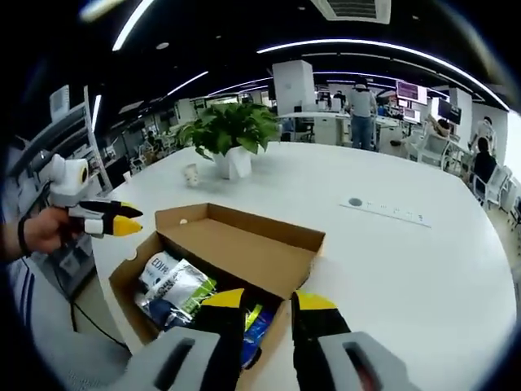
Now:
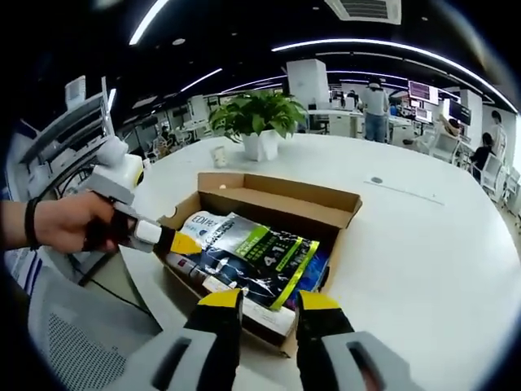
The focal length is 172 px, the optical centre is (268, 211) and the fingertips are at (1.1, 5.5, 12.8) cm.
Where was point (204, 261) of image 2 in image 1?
[156, 314]
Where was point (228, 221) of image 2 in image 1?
[178, 271]
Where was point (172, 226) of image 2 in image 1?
[133, 270]
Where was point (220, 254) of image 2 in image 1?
[169, 309]
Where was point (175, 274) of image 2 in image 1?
[142, 315]
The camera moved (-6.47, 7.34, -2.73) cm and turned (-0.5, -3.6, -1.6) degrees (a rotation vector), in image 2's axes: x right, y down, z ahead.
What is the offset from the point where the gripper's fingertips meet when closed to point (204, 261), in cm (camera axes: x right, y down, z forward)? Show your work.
Match in image 1: (156, 314)
Lens distortion: too large to triangulate
Depth ≈ 21.0 cm
Right of the camera ≈ -8.4 cm
Down from the camera ≈ 6.7 cm
Offset = (right, down, depth) - fingertips = (-8.4, 6.7, 21.0) - (1.1, 5.5, 12.8) = (-9.5, 1.2, 8.2) cm
Between the fingers? no
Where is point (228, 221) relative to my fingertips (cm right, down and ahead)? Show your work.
Match in image 1: (178, 271)
Lens distortion: too large to triangulate
Depth ≈ 27.5 cm
Right of the camera ≈ -6.5 cm
Down from the camera ≈ 1.8 cm
Offset = (right, down, depth) - fingertips = (-6.5, 1.8, 27.5) - (1.1, 5.5, 12.8) = (-7.6, -3.7, 14.7) cm
Between the fingers? no
